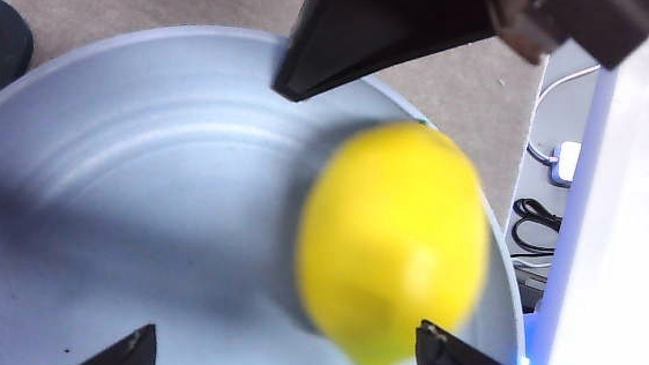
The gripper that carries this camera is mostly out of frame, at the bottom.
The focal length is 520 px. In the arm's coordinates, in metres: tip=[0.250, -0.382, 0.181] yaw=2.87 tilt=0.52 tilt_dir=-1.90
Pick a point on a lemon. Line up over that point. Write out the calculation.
Lemon: at (390, 251)
Spot straight below the gripper: (282, 336)
Gap right in the picture ≈ 0.037 m
Gap up in the picture ≈ 0.032 m
Picture right, in the arm's axes = (cos(yaw), sin(yaw)) = (cos(2.87), sin(2.87)) = (-0.963, 0.268)
Picture up, in the arm's axes = (-sin(yaw), cos(yaw)) = (-0.268, -0.963)
Move = gap right · picture right + gap up · picture up = 0.037 · (-0.963, 0.268) + 0.032 · (-0.268, -0.963) = (-0.044, -0.021) m
Goal = tip + move = (0.250, -0.382) + (-0.044, -0.021) = (0.206, -0.403) m
Distance to move = √((-0.044)² + (-0.021)²) = 0.049 m
Lined up already (within 0.02 m)? 0.049 ≥ 0.02, so no
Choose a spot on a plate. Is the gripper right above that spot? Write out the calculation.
Plate: at (126, 123)
Spot straight below the gripper: (282, 336)
Gap right in the picture ≈ -0.058 m
Gap up in the picture ≈ 0.081 m
Picture right, in the arm's axes = (cos(yaw), sin(yaw)) = (cos(2.87), sin(2.87)) = (-0.963, 0.268)
Picture up, in the arm's axes = (-sin(yaw), cos(yaw)) = (-0.268, -0.963)
Move = gap right · picture right + gap up · picture up = -0.058 · (-0.963, 0.268) + 0.081 · (-0.268, -0.963) = (0.034, -0.094) m
Goal = tip + move = (0.250, -0.382) + (0.034, -0.094) = (0.284, -0.476) m
Distance to move = √(0.034² + (-0.094)²) = 0.100 m
Lined up (within 0.02 m)? 0.100 ≥ 0.02, so no
